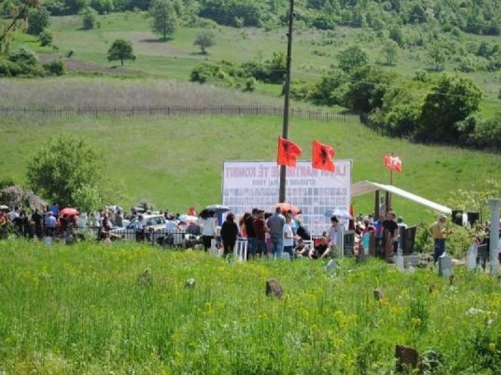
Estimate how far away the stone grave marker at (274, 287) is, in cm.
1937.5
